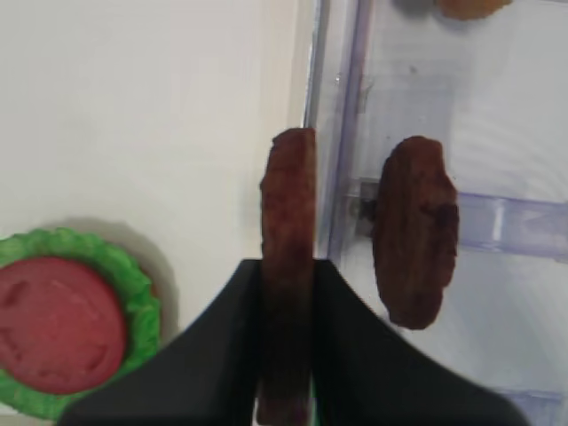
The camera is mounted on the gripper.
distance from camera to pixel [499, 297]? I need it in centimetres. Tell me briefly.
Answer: Somewhere near 27.3 centimetres.
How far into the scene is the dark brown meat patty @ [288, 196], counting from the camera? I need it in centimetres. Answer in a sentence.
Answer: It's roughly 10.1 centimetres from the lens.
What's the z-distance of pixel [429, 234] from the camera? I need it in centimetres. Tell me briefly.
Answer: 16.8 centimetres or so.
